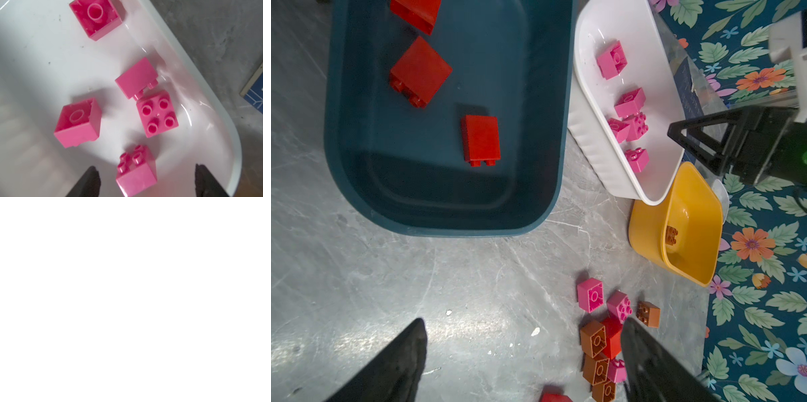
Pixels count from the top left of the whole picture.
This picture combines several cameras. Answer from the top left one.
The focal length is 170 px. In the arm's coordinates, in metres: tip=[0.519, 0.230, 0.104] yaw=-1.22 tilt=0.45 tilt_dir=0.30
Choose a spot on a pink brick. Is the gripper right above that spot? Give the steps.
Pink brick: pixel (136, 174)
Going straight down, the gripper lands at: (143, 131)
Gap right in the image ≈ -0.007 m
Gap up in the image ≈ -0.028 m
Image right, in the arm's axes = (cos(yaw), sin(yaw)) = (cos(-1.22), sin(-1.22)) = (0.344, -0.939)
Image up, in the arm's axes = (-sin(yaw), cos(yaw)) = (0.939, 0.344)
Move = gap right * image right + gap up * image up = -0.007 * (0.344, -0.939) + (-0.028) * (0.939, 0.344) = (-0.029, -0.003) m
New position = tip + move = (0.519, 0.230) + (-0.029, -0.003) = (0.490, 0.227) m
Length of the move = sqrt((-0.029)^2 + (-0.003)^2) = 0.029 m
Lined up (within 0.02 m)? 0.029 >= 0.02, so no
